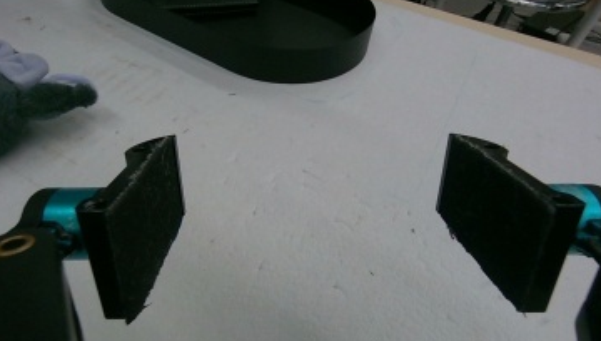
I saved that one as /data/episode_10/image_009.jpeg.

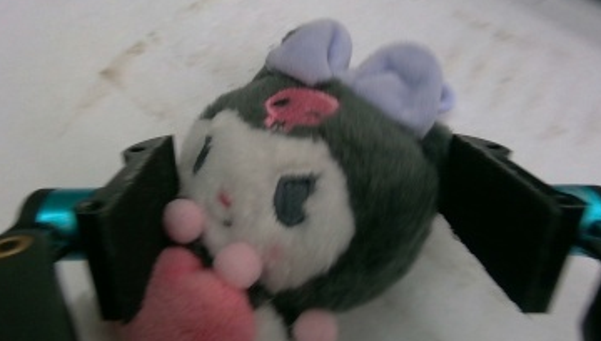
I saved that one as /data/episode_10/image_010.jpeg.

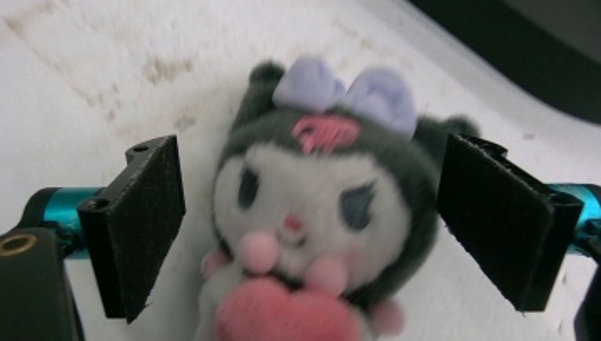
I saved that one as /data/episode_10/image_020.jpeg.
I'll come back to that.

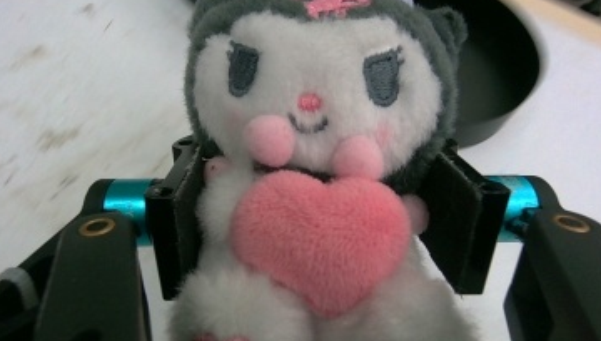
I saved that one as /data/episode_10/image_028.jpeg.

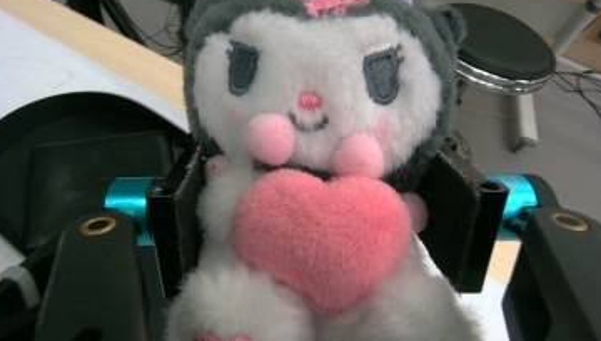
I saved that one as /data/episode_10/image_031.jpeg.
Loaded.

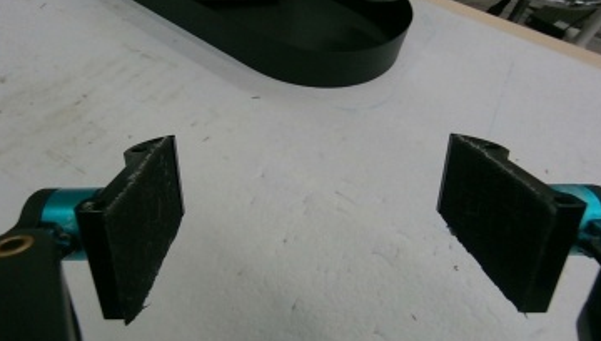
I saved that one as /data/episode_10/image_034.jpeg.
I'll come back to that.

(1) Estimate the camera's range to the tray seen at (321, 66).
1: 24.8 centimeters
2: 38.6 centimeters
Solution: 1
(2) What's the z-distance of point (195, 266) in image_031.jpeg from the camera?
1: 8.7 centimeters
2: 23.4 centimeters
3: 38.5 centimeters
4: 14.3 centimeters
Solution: 1
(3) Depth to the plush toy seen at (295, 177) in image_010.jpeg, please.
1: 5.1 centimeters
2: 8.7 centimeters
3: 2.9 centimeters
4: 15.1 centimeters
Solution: 2
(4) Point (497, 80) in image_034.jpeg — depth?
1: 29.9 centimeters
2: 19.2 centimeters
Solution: 1
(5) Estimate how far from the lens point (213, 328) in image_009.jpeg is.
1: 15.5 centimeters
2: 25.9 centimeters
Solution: 1
